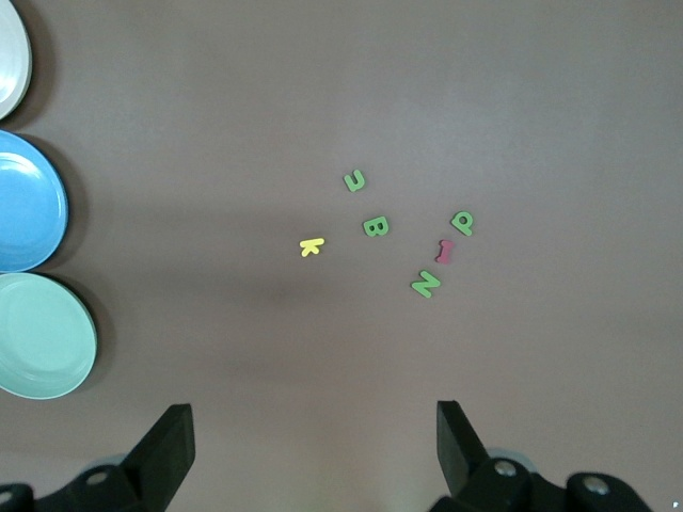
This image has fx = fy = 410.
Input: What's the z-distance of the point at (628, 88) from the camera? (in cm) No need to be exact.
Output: About 51 centimeters.
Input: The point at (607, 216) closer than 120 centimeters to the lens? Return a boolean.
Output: True
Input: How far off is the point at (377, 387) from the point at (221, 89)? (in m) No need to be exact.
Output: About 0.47 meters apart.
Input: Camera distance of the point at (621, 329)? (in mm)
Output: 577 millimeters from the camera.
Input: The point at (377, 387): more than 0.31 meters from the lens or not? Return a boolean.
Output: True
